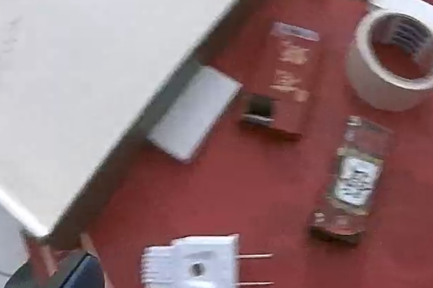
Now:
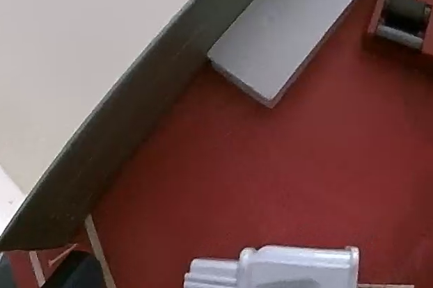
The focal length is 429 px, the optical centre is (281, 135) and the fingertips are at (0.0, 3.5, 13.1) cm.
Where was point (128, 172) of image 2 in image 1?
[107, 203]
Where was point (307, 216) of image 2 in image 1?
[210, 222]
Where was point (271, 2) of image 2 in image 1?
[182, 105]
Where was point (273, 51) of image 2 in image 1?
[185, 133]
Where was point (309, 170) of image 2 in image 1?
[210, 196]
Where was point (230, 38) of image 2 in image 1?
[159, 128]
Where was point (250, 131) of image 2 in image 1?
[175, 178]
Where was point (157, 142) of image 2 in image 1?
[123, 186]
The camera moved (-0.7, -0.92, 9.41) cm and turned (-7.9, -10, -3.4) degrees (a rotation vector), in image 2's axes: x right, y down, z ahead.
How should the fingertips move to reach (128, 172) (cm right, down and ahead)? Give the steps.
Same point in image 1: (107, 203)
Lens distortion: too large to triangulate
Estimated depth ≈ 11.6 cm
Right of the camera ≈ -4.3 cm
Down from the camera ≈ 1.1 cm
From the fingertips = (right, down, depth) - fingertips = (-4.3, 1.1, 11.6) - (0.0, 3.5, 13.1) = (-4.3, -2.4, -1.5) cm
If I closed now, would that point be between the fingertips? no
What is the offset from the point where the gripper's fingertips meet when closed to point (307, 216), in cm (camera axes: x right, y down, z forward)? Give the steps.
Same point in image 1: (210, 222)
Lens distortion: small
Corrected for the turn = (210, 222) rotated by (7.9, 10, 3.4) degrees = (283, 159)
Shift in y = 159 - 216 = -57 px
Pixels from centre = 159 - 135 = 24 px
Depth = (focal length · move down - pixels from centre · move ahead) / shift = (429 · (-0.92) - 24 · 9.41) / (-57) = (-394.68 - 225.84) / (-57) = -620.52 / (-57) = 10.9 cm
Right of the camera = (x - centre x) · depth / focal length = (307 - 281) · 10.9 / 429 = 0.7 cm
Down from the camera = (y - centre y) · depth / focal length = (216 - 135) · 10.9 / 429 = 2.1 cm
From the fingertips = (right, down, depth) - fingertips = (0.7, 2.1, 10.9) - (0.0, 3.5, 13.1) = (0.7, -1.4, -2.2) cm
If I closed now, would that point be between the fingertips? no
